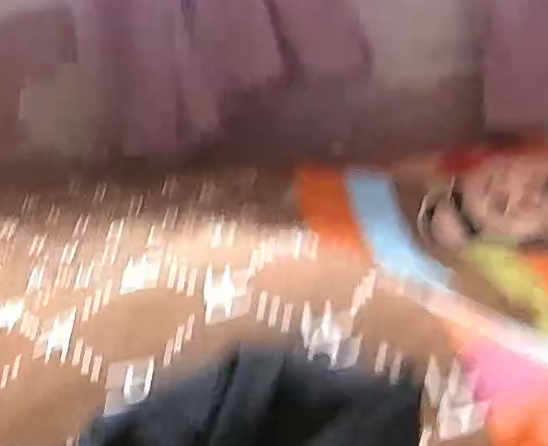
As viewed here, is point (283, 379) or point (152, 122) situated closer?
point (283, 379)

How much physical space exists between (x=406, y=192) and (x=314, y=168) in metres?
0.139

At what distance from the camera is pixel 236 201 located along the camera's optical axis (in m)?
0.655

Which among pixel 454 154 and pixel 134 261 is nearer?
pixel 134 261

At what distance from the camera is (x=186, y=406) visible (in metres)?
0.172

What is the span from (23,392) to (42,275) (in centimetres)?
20.6

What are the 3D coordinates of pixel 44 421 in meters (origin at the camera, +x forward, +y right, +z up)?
(0.232, -0.118, -0.104)

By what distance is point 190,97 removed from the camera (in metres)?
0.758

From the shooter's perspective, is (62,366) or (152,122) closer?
(62,366)

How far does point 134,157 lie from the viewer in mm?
804

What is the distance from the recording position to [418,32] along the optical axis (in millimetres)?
890

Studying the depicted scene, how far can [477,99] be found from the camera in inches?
36.92

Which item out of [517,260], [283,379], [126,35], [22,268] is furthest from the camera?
[126,35]

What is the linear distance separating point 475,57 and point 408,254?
552 millimetres

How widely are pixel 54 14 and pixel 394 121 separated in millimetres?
623

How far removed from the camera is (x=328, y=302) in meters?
0.277

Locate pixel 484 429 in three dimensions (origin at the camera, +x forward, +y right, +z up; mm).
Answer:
(207, 103, -85)

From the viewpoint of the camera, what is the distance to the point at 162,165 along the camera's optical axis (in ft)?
2.605

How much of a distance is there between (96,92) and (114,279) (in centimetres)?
54.0

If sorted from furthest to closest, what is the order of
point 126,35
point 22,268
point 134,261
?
1. point 126,35
2. point 22,268
3. point 134,261

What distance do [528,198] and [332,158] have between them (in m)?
0.351

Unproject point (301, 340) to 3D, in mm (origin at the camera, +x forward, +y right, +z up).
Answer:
(255, 15, -59)

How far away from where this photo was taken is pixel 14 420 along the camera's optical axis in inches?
9.10
